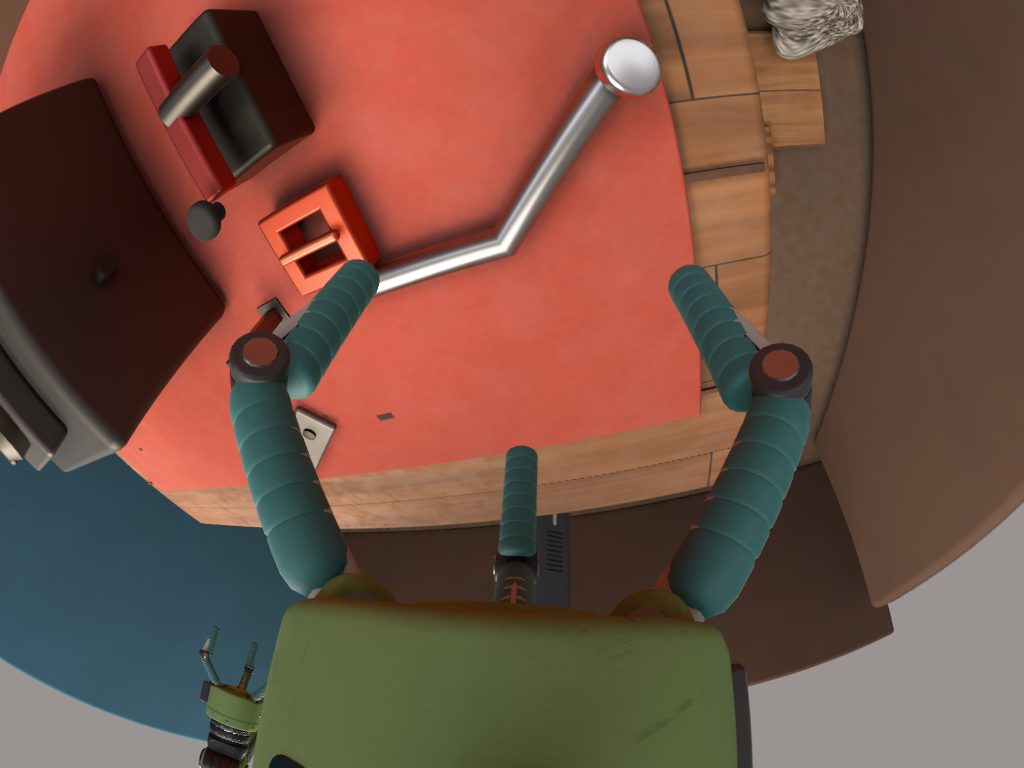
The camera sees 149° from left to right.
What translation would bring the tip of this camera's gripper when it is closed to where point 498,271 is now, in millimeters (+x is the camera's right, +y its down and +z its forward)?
(-13, -65, 129)

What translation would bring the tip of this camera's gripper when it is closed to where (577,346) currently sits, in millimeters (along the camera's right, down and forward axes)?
(48, -18, 171)

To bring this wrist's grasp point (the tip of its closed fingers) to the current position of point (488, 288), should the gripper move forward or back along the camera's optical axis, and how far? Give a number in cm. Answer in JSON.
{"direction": "forward", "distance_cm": 13.9}

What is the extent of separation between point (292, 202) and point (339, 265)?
54mm

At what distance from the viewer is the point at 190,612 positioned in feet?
3.530

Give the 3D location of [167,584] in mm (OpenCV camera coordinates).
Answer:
(-1460, 849, 1025)

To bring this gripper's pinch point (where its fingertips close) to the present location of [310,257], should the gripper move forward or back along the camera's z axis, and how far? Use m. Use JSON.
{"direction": "forward", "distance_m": 0.114}

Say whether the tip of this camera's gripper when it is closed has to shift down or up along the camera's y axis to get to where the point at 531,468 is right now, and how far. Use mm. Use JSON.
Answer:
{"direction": "down", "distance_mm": 46}

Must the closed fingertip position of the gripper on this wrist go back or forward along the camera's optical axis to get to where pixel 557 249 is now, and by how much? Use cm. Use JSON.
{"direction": "forward", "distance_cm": 11.5}

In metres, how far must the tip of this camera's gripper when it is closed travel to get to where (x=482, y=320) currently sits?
0.164

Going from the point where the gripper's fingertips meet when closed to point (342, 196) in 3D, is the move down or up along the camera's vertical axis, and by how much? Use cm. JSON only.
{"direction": "up", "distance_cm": 10.5}

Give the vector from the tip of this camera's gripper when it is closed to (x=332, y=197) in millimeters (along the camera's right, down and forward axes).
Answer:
(-112, -101, 69)

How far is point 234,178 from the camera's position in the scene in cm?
14.9

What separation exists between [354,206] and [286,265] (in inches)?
2.42

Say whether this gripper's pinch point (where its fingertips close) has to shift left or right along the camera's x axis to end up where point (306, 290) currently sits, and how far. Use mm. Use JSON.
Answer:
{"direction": "left", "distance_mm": 150}

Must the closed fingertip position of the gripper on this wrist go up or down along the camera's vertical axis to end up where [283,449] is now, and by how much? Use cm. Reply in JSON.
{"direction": "down", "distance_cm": 2.3}

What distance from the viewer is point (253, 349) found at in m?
0.068

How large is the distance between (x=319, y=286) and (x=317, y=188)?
0.072 metres

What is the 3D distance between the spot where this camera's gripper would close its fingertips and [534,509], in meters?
0.063

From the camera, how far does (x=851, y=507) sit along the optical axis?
1194mm
